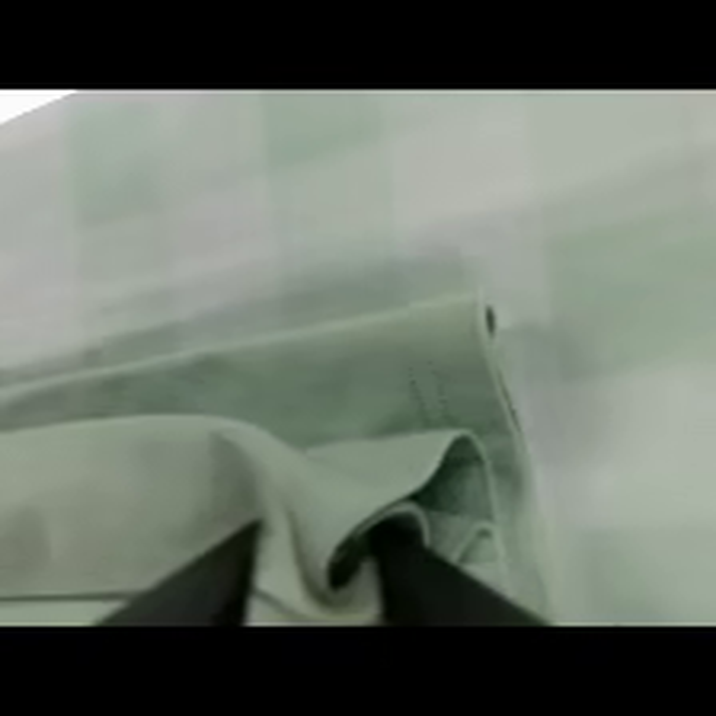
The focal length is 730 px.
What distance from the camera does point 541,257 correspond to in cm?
19.7

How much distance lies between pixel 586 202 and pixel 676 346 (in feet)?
0.144

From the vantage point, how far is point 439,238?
20.9 centimetres

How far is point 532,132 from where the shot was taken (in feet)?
0.653

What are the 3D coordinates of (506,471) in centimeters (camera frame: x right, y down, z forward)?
(5.1, 1.9, 19.1)

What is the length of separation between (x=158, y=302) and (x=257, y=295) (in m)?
0.039

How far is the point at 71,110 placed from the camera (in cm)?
27.0

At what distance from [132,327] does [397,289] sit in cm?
9.6

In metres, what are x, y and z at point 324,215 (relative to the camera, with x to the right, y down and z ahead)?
(0.004, -0.056, 0.224)

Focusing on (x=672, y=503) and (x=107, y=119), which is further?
(x=107, y=119)

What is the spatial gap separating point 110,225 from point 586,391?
0.557 ft

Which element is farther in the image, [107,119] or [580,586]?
[107,119]

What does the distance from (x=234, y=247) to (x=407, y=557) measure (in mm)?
121

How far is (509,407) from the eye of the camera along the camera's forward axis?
194 millimetres

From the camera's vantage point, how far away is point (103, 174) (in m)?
0.262

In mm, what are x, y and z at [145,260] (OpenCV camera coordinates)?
(-57, -48, 253)

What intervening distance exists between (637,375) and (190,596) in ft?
0.406

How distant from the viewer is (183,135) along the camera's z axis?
0.248 metres

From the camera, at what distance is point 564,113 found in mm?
196

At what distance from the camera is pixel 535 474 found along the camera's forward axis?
19.5 centimetres
